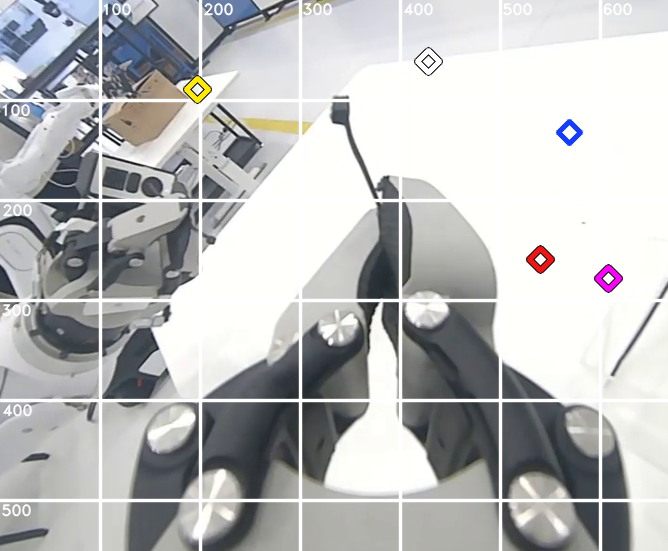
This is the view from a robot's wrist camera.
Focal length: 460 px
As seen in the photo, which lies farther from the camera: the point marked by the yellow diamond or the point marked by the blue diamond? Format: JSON {"estimate": "point marked by the yellow diamond"}
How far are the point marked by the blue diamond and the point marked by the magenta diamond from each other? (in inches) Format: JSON {"estimate_in": 6.4}
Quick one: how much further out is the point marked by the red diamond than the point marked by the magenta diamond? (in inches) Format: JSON {"estimate_in": 1.7}
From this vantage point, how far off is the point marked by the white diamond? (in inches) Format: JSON {"estimate_in": 23.7}
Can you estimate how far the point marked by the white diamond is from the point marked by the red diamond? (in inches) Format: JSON {"estimate_in": 16.5}
